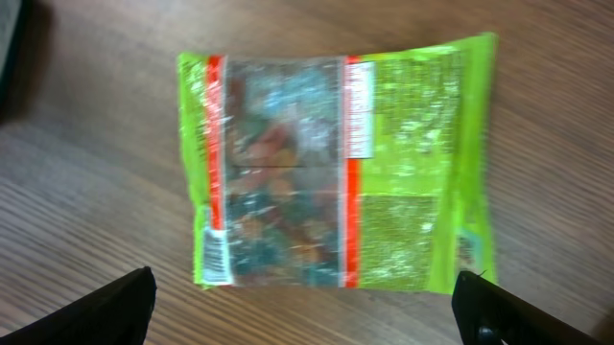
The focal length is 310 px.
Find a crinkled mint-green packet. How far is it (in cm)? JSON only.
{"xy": [333, 142], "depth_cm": 16.5}
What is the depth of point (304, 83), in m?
0.166
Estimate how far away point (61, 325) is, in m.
0.061
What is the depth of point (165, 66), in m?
0.184
